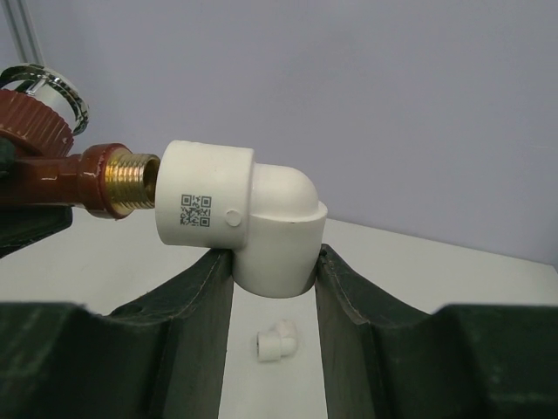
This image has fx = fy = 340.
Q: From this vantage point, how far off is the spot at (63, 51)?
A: around 70.0 cm
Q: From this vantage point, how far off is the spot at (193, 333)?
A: around 7.6 cm
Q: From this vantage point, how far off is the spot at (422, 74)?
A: around 55.8 cm
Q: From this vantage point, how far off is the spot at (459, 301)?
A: around 57.2 cm
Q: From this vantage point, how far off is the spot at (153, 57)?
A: around 65.8 cm
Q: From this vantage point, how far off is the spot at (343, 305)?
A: around 8.2 cm
